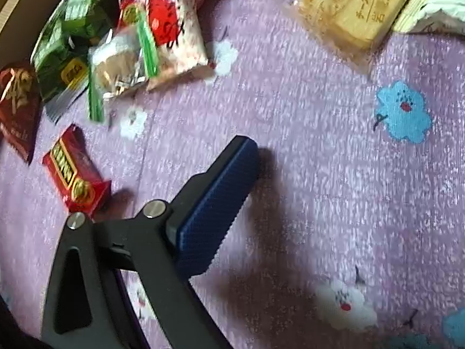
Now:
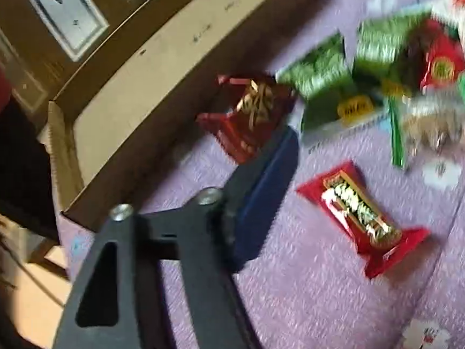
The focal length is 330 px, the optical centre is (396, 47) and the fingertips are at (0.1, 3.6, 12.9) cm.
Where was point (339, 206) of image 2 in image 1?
[55, 167]
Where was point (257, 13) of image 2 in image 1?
[23, 3]
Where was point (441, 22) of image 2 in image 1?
out of view
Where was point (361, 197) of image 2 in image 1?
[67, 157]
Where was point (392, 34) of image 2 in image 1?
out of view
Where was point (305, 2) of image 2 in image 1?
out of view
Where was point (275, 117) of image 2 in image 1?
[34, 98]
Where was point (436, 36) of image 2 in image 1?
out of view
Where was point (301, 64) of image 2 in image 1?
[42, 41]
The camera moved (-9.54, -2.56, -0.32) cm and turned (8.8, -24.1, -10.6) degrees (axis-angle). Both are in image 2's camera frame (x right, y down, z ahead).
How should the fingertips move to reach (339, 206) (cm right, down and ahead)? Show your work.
Match in image 1: (55, 167)
Lens distortion: too large to triangulate
Depth ≈ 13.4 cm
Right of the camera ≈ -2.6 cm
Down from the camera ≈ 7.1 cm
From the fingertips = (right, down, depth) - fingertips = (-2.6, 7.1, 13.4) - (0.1, 3.6, 12.9) = (-2.7, 3.5, 0.5) cm
If I closed now, would that point be between the fingertips? no
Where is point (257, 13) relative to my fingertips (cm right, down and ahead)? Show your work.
Match in image 1: (23, 3)
Lens distortion: too large to triangulate
Depth ≈ 23.1 cm
Right of the camera ≈ -10.5 cm
Down from the camera ≈ -2.5 cm
From the fingertips = (right, down, depth) - fingertips = (-10.5, -2.5, 23.1) - (0.1, 3.6, 12.9) = (-10.6, -6.1, 10.2) cm
If I closed now, would that point be between the fingertips? no
